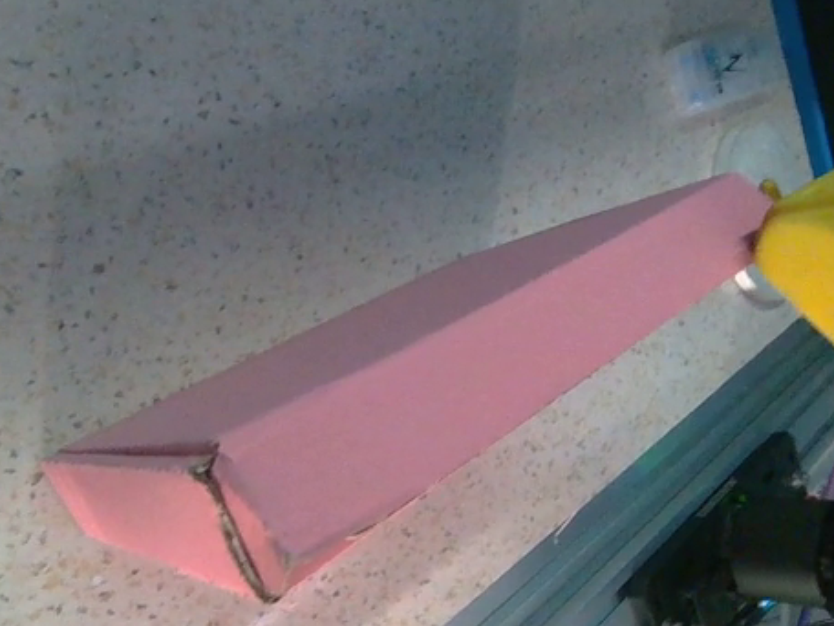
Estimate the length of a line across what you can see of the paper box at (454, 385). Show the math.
Real size: about 19.4 cm
Opposite edges: (121, 547), (749, 242)
Apparent size = sqrt((749 - 121)^2 + (547 - 242)^2) = 698 px
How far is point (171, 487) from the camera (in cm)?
13.5
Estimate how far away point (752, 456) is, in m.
0.475
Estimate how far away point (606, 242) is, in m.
0.180
